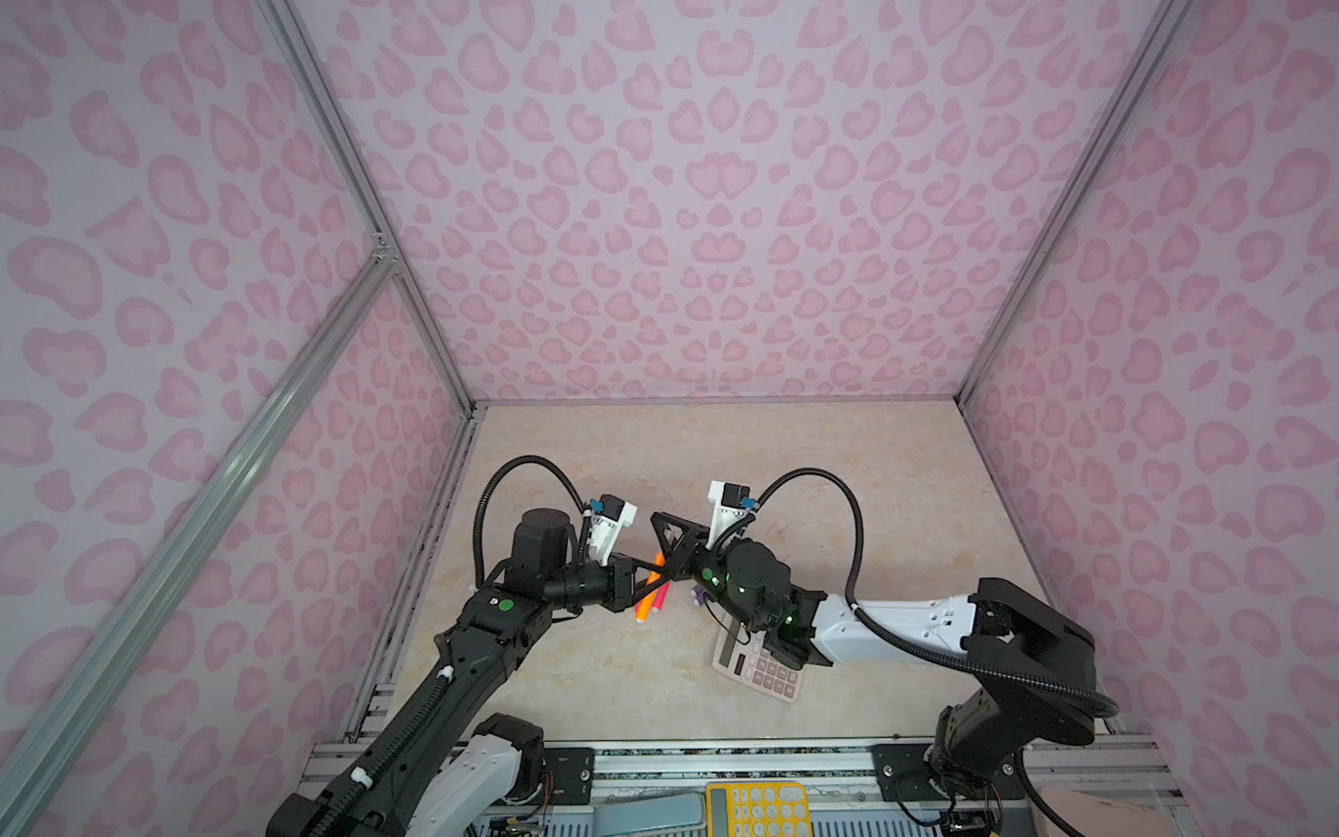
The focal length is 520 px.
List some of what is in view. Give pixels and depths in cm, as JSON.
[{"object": "aluminium base rail", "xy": [563, 770], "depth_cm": 74.9}]
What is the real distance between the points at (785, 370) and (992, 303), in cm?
43.8
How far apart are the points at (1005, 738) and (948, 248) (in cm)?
81.8
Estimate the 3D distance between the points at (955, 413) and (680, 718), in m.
0.904
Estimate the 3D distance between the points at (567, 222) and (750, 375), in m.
0.515
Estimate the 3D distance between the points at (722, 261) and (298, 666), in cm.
95.5
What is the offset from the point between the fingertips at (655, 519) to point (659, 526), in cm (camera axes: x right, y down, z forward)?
0.6, 1.0, -0.2
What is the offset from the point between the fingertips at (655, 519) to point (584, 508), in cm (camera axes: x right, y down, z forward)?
-8.7, -2.5, -7.4
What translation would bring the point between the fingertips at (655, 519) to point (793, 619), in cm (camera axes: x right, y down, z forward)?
17.5, 10.2, -13.1
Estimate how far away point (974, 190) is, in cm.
90.2
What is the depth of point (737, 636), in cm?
85.1
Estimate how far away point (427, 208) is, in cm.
91.7
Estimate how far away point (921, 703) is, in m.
0.818
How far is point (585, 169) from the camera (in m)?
0.877
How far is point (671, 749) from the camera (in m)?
0.780
